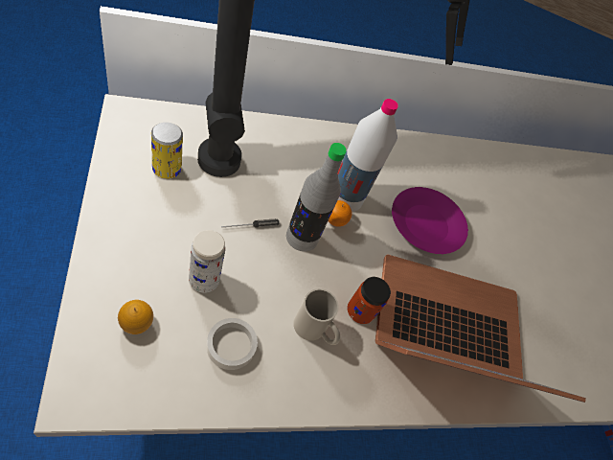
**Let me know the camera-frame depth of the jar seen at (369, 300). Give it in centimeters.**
Roughly 100.3cm.

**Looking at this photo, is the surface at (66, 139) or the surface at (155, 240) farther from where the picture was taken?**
That would be the surface at (66, 139).

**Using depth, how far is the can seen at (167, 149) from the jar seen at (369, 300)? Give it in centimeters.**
Looks like 52.8cm.

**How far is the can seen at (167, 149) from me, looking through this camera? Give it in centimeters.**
It's about 109.2cm away.

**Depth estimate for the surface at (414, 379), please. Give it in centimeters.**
It's 104.3cm away.

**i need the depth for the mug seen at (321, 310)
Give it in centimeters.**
105.5cm.

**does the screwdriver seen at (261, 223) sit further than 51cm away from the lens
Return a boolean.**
true

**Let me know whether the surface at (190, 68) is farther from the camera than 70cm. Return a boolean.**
true

